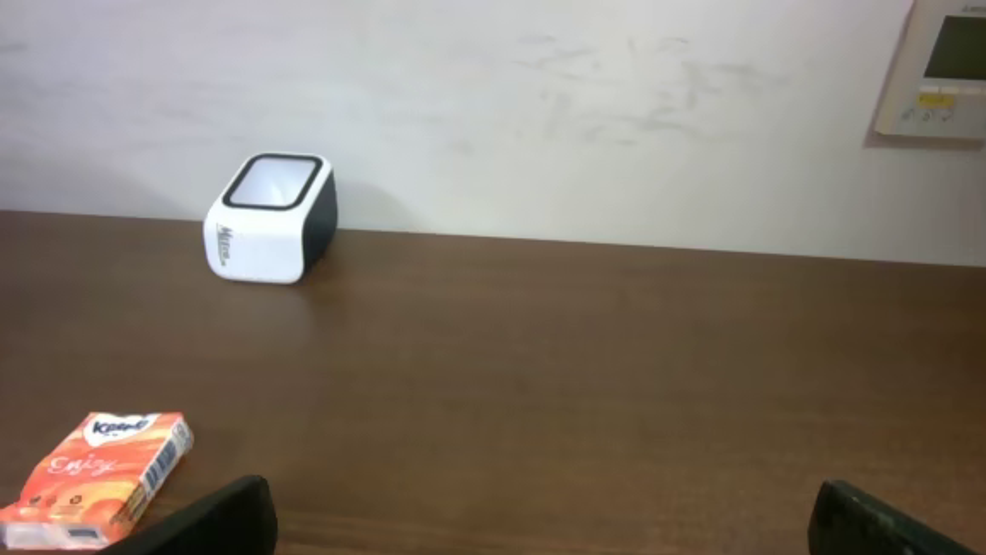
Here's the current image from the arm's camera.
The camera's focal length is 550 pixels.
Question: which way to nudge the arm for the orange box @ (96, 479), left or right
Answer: Hmm, left.

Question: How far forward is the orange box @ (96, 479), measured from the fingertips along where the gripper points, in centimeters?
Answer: 13.5 centimeters from the fingertips.

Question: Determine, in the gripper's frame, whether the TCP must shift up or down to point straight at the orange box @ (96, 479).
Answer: It's down in the gripper's frame.

